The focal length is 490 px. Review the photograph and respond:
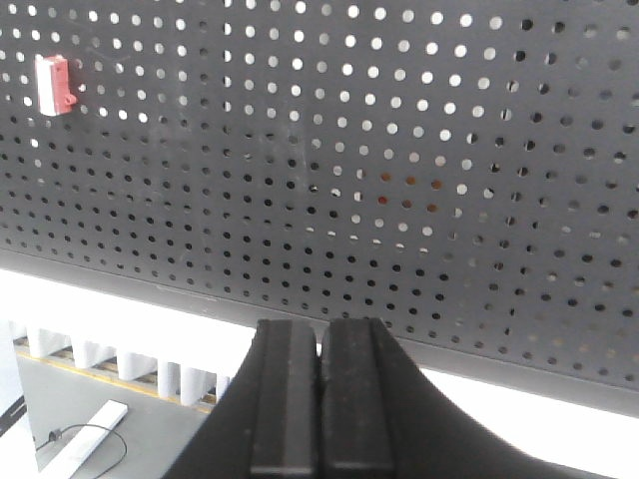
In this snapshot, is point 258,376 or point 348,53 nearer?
point 258,376

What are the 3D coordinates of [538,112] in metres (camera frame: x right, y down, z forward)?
(0.124, -0.064, 0.284)

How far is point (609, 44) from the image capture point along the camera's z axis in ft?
0.866

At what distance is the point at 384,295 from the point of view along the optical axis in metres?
0.355

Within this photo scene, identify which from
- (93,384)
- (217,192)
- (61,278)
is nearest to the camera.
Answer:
(217,192)

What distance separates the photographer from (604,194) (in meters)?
0.292

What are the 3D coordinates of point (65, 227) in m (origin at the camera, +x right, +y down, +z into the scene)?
(-0.207, 0.002, 0.407)

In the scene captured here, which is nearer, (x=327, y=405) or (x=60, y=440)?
(x=327, y=405)

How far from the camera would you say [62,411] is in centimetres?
137.3

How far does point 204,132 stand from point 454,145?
0.167 m

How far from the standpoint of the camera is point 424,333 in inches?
14.13

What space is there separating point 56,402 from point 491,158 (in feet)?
4.857

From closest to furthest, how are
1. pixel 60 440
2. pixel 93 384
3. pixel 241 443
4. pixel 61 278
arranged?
pixel 241 443 → pixel 61 278 → pixel 60 440 → pixel 93 384

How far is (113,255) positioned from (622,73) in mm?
373

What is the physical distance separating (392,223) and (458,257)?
49 mm

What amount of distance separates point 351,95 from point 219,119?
0.306 ft

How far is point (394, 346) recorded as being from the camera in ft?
0.326

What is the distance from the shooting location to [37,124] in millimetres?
375

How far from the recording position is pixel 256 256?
0.371 metres

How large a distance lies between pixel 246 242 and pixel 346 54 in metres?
0.153

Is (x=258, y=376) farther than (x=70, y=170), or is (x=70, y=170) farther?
(x=70, y=170)

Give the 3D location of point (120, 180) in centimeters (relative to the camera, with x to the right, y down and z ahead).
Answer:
(-15.0, -3.4, 37.5)

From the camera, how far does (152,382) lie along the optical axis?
1.469 metres
